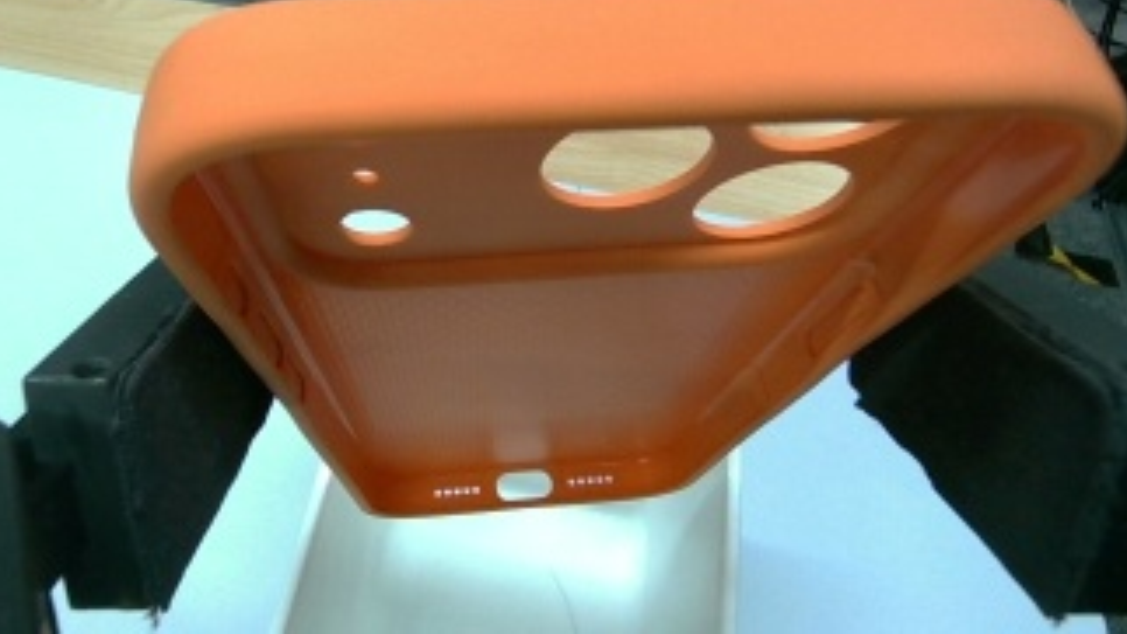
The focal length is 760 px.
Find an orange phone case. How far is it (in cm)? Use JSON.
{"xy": [397, 274], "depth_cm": 7.7}
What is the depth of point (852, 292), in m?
0.082
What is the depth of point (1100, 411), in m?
0.063
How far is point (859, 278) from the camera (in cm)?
8.1
